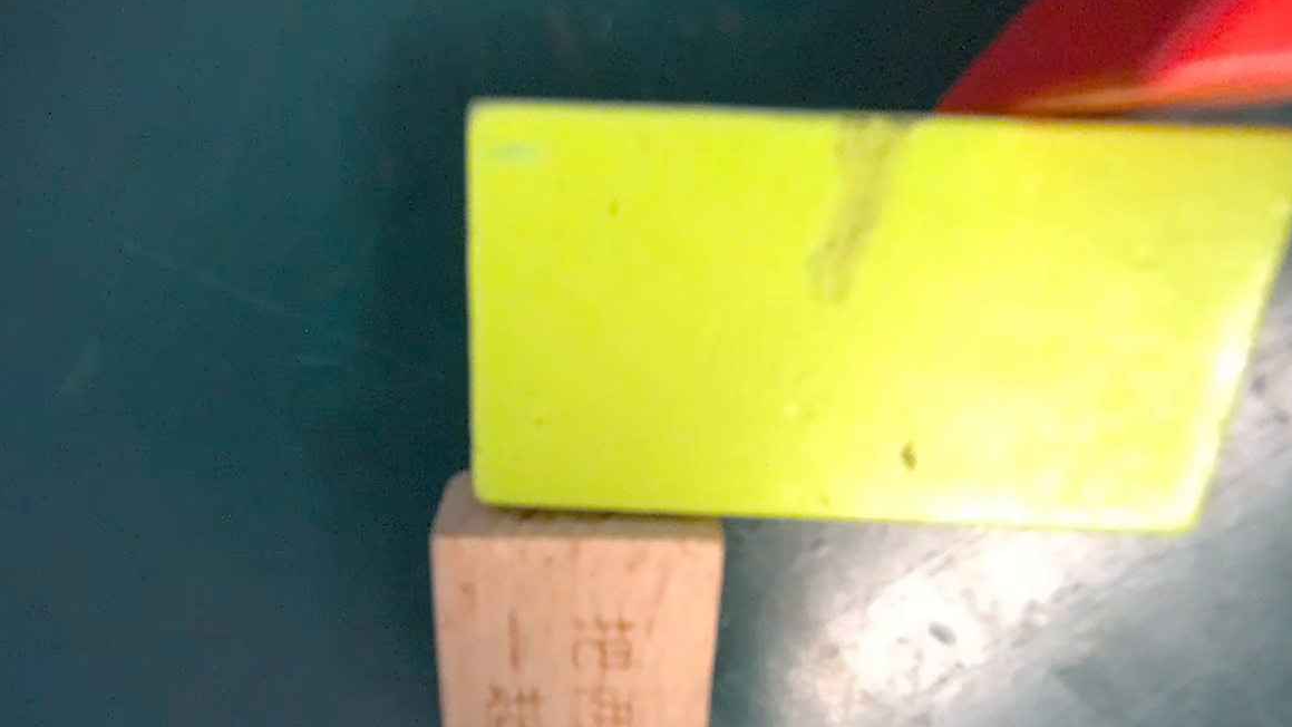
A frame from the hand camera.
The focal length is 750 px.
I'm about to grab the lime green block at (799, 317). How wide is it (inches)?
1.2
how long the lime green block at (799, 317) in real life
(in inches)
2.3
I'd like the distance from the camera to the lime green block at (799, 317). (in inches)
2.3
